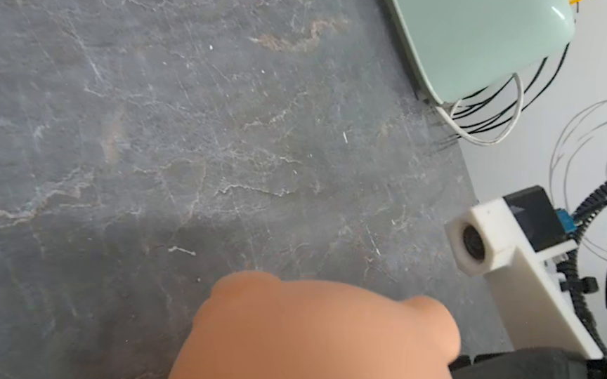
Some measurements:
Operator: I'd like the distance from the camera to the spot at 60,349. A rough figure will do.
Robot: 15 cm
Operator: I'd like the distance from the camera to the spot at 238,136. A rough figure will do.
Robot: 27 cm
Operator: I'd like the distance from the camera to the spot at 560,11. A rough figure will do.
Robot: 49 cm
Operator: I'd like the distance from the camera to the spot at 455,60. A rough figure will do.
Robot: 54 cm
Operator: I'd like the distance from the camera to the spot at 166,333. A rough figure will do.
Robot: 19 cm
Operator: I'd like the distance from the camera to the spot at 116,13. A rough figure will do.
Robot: 22 cm
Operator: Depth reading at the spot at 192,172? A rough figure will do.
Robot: 23 cm
